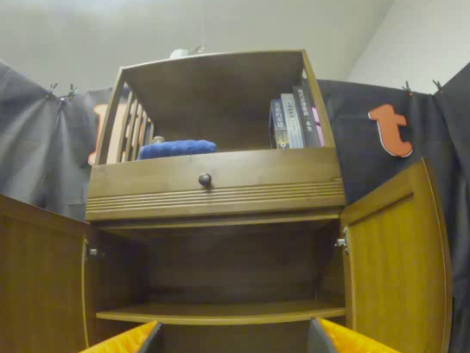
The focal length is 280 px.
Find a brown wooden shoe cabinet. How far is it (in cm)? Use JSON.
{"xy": [217, 186], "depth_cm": 55.7}
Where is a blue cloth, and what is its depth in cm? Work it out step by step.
Pixel: (176, 148)
Endpoints: (139, 151), (214, 144)
Size in pixels = sqrt((214 - 139)^2 + (151 - 144)^2) = 75 px
True size ≈ 17.9 cm
Depth = focal length * true size / size in pixels = 280 * 17.9 / 75 = 66.8 cm
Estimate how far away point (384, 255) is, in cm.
37.7
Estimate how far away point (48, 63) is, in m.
1.77
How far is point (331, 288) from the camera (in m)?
0.68
